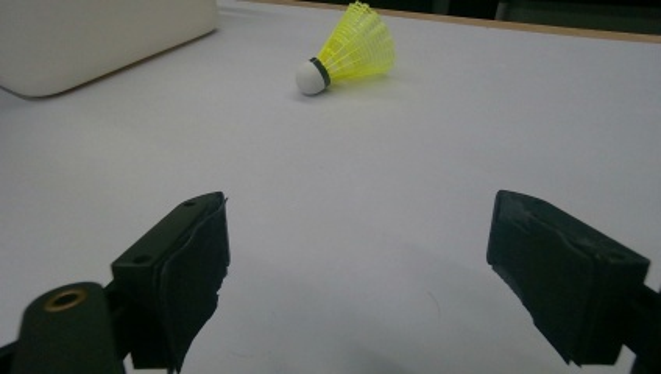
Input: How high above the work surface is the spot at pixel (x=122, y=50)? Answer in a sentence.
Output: The spot at pixel (x=122, y=50) is 2.1 centimeters above the work surface.
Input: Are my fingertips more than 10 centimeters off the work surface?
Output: no
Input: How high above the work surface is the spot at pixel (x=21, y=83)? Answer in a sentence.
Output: Measured up from the work surface, the spot at pixel (x=21, y=83) is at 1.8 centimeters.
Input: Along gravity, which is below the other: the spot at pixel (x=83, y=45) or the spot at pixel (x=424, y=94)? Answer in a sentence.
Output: Of the spot at pixel (x=83, y=45) and the spot at pixel (x=424, y=94), the spot at pixel (x=424, y=94) is lower.
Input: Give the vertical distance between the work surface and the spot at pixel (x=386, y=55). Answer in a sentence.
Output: Relative to the work surface, the height of the spot at pixel (x=386, y=55) is 2.5 centimeters.
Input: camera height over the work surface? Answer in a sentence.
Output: The camera is 13.5 centimeters above the work surface.
